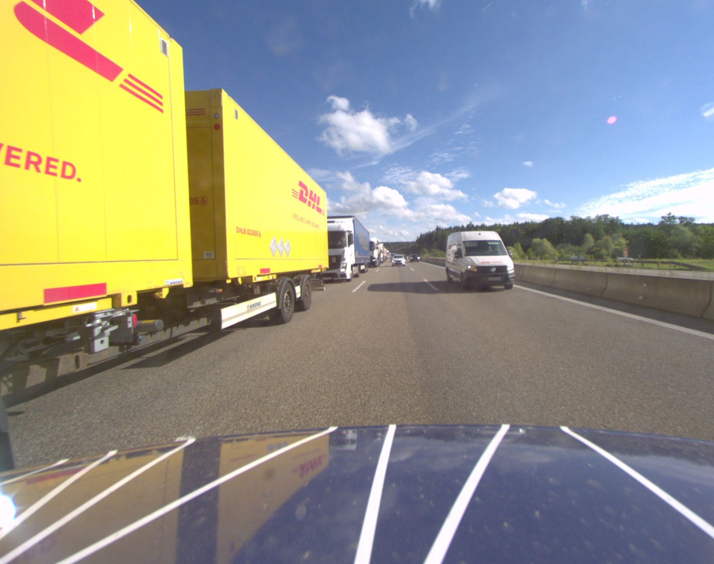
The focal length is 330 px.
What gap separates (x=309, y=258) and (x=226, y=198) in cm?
487

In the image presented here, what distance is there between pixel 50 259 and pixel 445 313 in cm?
804

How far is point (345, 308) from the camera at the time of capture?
10.9 meters

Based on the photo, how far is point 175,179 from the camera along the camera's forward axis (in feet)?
13.2

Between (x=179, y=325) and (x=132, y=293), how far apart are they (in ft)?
9.52

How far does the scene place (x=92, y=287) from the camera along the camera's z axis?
302cm

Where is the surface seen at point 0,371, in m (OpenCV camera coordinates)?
(-2.96, 0.73, 3.24)

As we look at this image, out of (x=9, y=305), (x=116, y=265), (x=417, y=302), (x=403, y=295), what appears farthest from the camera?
(x=403, y=295)

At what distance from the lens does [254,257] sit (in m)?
6.29

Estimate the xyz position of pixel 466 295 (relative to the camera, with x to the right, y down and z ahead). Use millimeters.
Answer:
(4257, 526, 12461)

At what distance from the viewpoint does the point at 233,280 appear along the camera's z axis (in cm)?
540

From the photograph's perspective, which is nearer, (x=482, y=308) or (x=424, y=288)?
(x=482, y=308)

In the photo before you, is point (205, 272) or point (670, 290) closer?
point (205, 272)

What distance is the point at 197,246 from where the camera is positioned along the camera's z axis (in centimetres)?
513

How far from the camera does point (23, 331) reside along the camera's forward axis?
253 centimetres

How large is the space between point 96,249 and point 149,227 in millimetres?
656

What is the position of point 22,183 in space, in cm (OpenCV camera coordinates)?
(-222, -68, 247)

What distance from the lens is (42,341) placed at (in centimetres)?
273

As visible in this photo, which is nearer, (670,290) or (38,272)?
(38,272)

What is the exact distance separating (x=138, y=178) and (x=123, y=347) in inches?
64.9

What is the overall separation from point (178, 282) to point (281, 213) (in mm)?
3924

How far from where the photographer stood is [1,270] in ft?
7.83

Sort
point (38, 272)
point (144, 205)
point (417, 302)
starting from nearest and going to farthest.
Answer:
point (38, 272) < point (144, 205) < point (417, 302)
